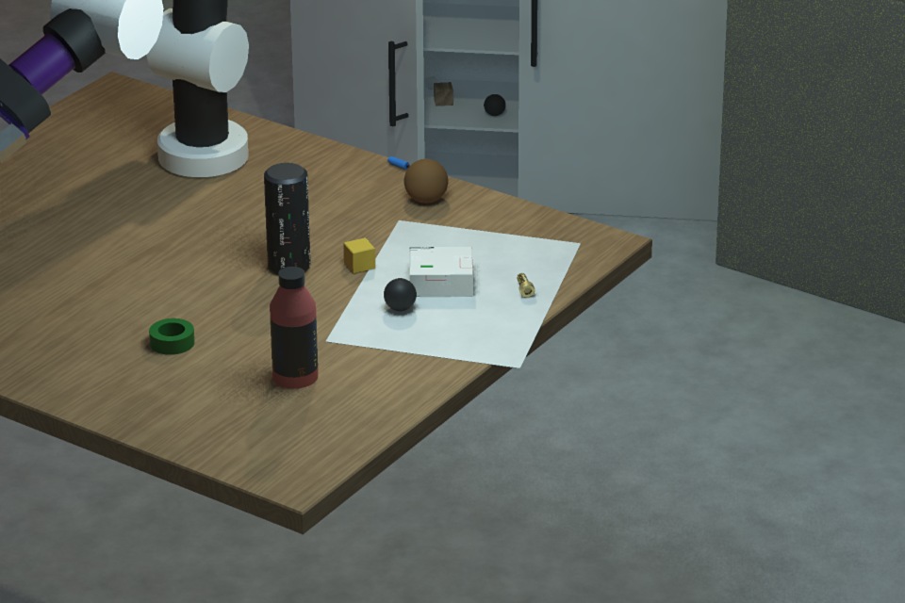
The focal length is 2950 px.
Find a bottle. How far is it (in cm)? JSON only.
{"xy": [293, 332], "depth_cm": 335.6}
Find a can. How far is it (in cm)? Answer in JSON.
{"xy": [287, 217], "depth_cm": 357.5}
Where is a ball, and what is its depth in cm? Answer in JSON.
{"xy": [426, 181], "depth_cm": 374.7}
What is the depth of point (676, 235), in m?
5.243
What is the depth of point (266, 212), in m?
3.590
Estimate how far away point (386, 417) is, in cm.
333.9
